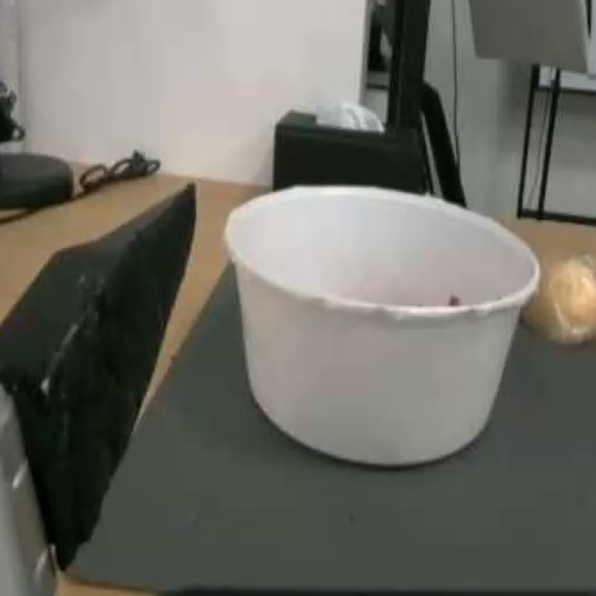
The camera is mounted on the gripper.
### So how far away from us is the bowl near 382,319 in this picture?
12.4 in

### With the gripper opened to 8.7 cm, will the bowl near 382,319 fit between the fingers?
no

